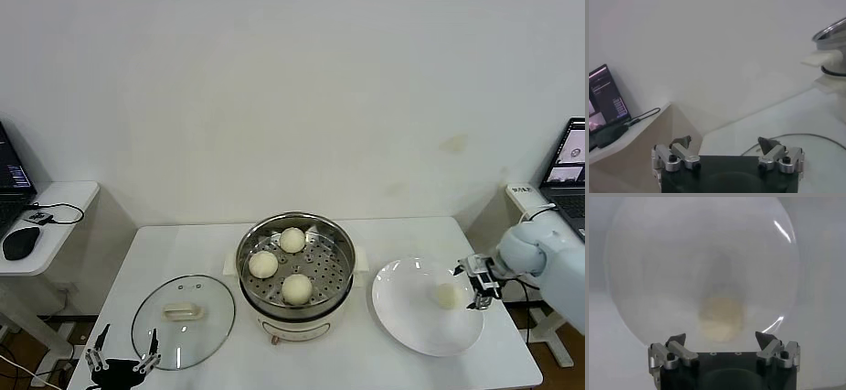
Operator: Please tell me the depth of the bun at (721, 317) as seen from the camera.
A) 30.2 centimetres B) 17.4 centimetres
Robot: A
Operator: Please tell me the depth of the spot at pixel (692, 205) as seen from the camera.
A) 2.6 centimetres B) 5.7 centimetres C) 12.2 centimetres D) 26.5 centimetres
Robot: D
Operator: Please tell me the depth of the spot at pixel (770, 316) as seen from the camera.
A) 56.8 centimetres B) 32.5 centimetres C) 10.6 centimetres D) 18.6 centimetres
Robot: B
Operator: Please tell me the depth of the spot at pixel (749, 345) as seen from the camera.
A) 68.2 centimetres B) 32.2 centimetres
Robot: B
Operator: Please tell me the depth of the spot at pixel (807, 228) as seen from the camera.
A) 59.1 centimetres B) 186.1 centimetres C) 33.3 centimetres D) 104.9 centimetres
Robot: C
